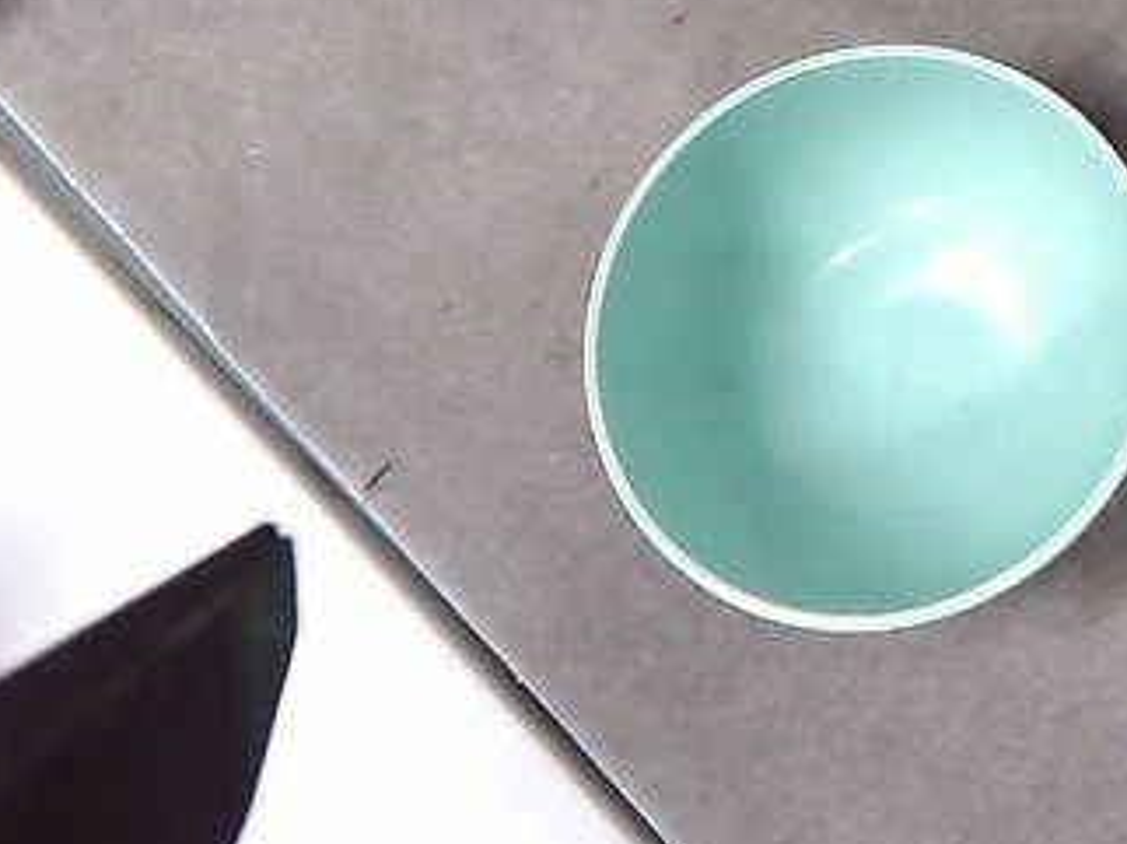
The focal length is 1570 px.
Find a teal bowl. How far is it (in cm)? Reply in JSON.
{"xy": [880, 334], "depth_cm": 36.4}
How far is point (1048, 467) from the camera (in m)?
0.326
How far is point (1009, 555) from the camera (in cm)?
30.2
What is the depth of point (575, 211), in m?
0.408
